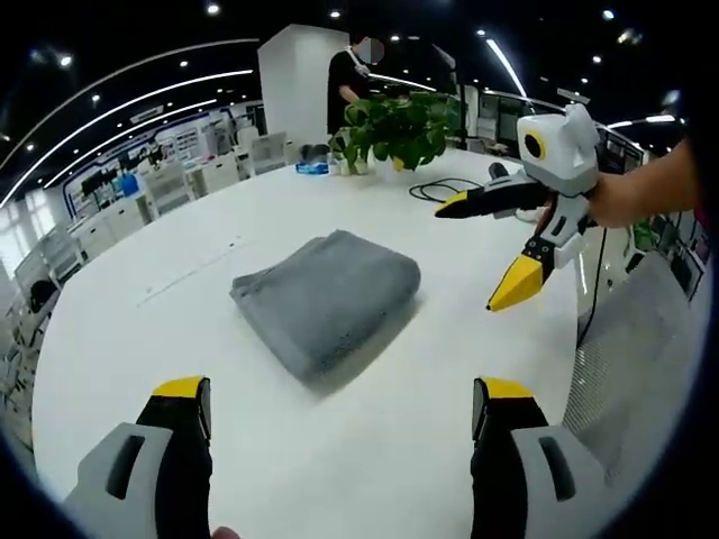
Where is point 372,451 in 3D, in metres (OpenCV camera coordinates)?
(0.017, 0.146, 0.156)

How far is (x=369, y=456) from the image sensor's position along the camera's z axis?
153 millimetres

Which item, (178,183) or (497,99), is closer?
(178,183)

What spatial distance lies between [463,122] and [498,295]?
74.53 inches

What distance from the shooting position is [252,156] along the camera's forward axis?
2302 millimetres

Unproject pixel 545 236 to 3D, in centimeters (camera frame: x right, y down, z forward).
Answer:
(15.3, -3.0, 14.0)

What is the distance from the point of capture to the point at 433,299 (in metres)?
0.297

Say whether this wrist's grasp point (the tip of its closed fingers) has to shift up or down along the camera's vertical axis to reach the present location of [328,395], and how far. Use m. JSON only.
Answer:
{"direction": "down", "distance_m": 0.063}

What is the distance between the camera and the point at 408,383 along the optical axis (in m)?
0.207

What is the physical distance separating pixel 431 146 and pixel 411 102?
5.88 inches

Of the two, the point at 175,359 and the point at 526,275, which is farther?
the point at 175,359

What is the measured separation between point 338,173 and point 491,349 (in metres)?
0.770

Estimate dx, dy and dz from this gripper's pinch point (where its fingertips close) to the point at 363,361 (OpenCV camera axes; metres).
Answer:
(0.015, 0.038, 0.108)

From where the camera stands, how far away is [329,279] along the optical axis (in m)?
0.278

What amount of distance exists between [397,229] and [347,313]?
10.66 inches

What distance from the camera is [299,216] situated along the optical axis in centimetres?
53.6

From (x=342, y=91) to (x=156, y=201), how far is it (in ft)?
6.779

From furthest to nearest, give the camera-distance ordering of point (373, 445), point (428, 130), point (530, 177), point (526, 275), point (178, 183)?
point (178, 183) → point (428, 130) → point (530, 177) → point (373, 445) → point (526, 275)

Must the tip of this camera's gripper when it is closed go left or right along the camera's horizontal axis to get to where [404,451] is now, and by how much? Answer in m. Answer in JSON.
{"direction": "right", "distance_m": 0.047}

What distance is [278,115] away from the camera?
2.941 meters

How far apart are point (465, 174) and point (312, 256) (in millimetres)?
814

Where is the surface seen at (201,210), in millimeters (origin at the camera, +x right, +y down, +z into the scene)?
(-515, -219, 683)

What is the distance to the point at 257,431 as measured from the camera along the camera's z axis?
0.170 metres

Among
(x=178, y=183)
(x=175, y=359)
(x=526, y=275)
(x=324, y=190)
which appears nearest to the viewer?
(x=526, y=275)

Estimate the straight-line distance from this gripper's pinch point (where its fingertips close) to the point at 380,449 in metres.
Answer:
0.103

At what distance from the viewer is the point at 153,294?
333 mm

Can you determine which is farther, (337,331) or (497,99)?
(497,99)
